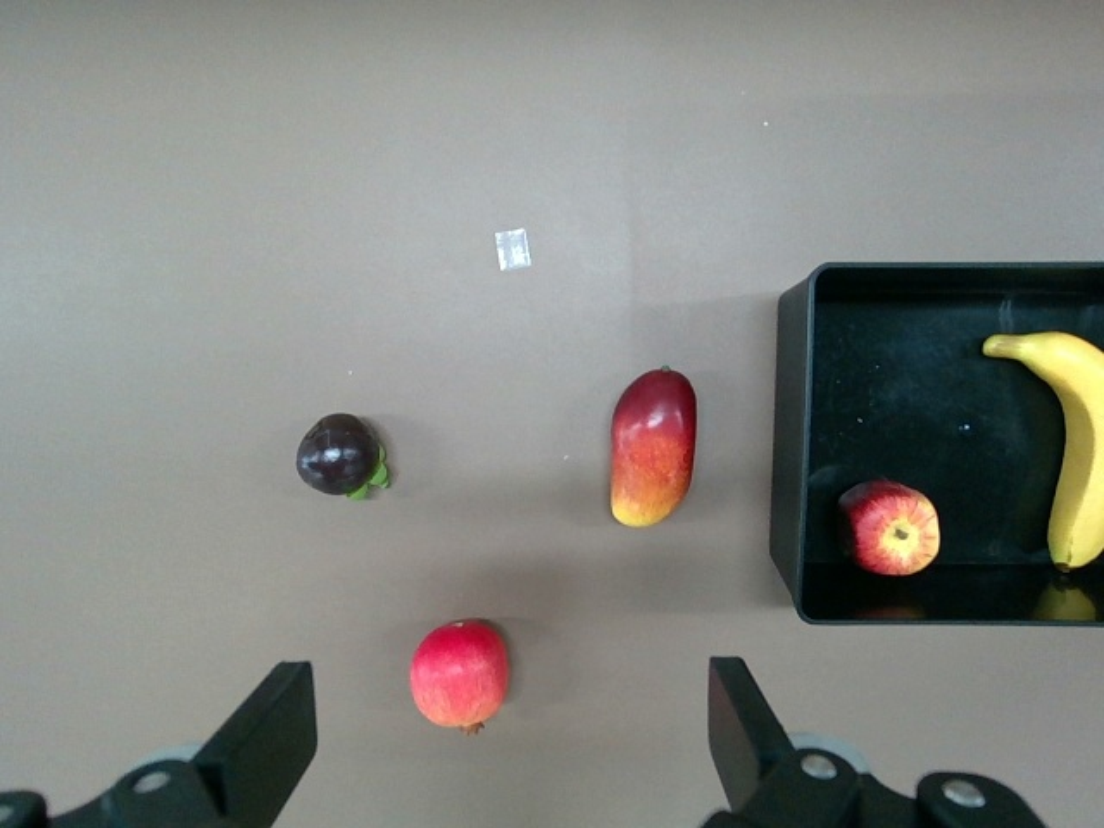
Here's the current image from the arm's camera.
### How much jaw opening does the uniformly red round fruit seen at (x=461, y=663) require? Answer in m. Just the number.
0.075

